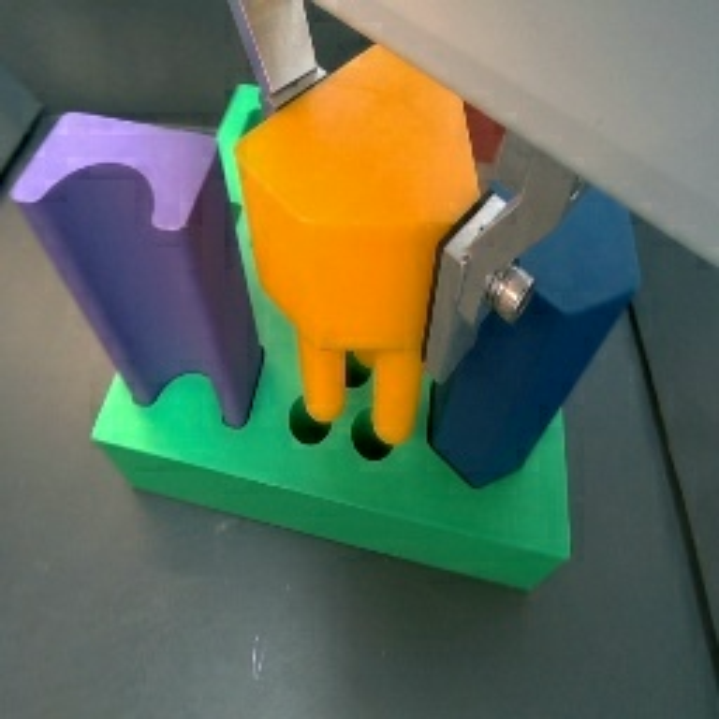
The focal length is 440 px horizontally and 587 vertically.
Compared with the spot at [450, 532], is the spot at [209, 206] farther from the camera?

no

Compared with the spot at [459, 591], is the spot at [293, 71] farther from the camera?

no

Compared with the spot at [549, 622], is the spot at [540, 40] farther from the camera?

no

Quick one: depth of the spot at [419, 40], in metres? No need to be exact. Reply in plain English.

Around 0.07 meters.

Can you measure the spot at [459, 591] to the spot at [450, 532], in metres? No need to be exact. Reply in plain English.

That's roughly 0.05 meters.

